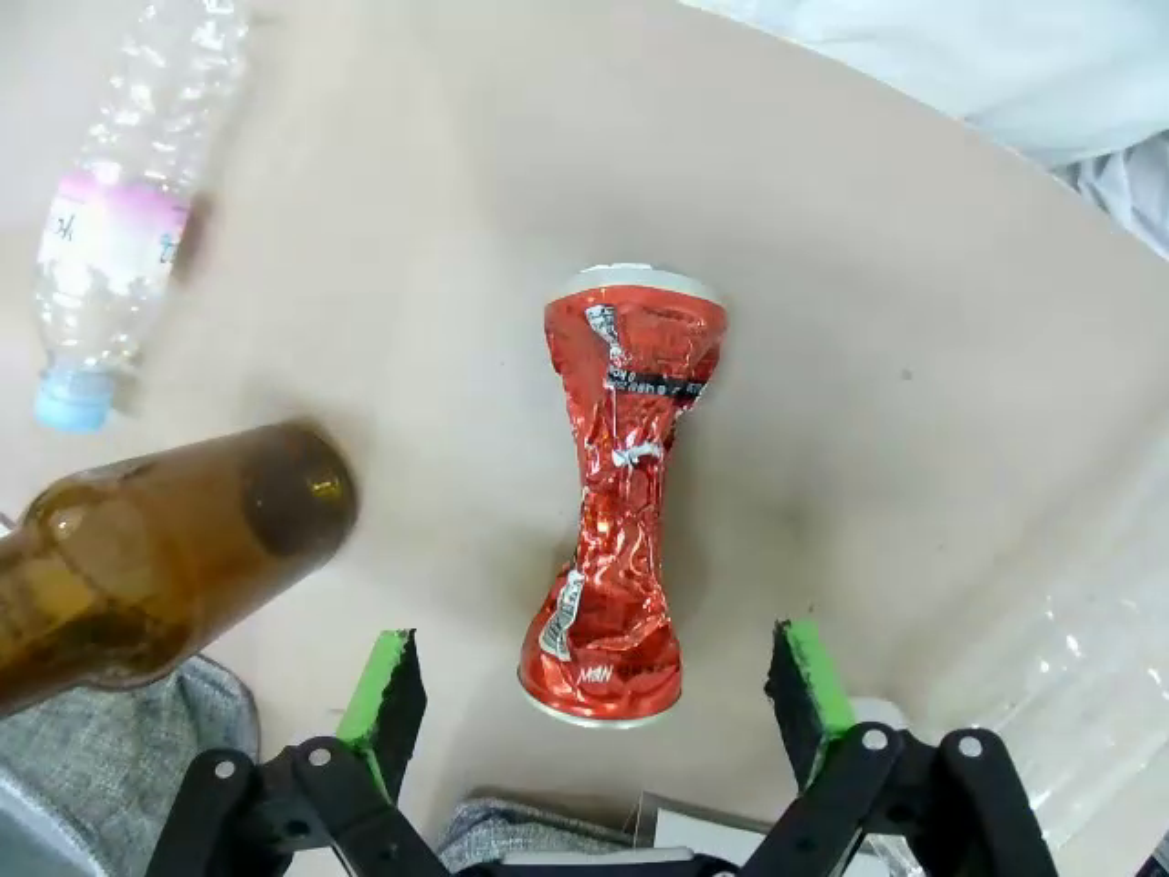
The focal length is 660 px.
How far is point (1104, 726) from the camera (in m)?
0.217
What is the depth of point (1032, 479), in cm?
20.6
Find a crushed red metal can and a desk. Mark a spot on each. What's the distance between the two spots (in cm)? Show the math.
Crushed red metal can: at (618, 496), depth ~ 17.3 cm
Desk: at (366, 258), depth ~ 21.7 cm
Gap in the image plane ~ 11.6 cm
Depth gap = 21.7 - 17.3 = 4.4 cm
Total distance = sqrt(gap in the image plane**2 + depth gap**2) = sqrt(11.6**2 + 4.4**2) = 12.4 cm
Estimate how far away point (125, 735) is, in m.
0.192
